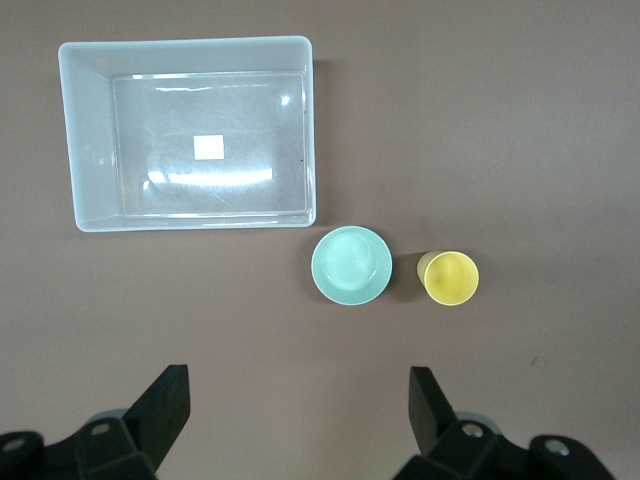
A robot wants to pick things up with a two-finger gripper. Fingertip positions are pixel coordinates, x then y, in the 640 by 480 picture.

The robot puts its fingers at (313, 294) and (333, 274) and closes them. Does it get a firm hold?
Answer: Yes

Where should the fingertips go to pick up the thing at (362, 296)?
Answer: [[362, 260], [401, 253]]

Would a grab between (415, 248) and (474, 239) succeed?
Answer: No

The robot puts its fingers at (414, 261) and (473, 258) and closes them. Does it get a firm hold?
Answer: Yes

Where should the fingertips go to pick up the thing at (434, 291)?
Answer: [[424, 295], [456, 247]]

